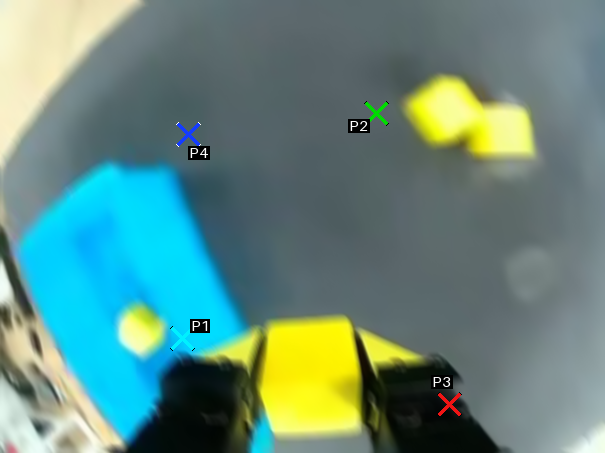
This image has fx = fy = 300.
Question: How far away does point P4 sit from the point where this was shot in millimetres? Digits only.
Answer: 210

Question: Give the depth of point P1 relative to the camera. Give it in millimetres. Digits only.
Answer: 162

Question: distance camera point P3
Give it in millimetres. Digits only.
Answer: 63

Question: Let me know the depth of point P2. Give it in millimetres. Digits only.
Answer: 187

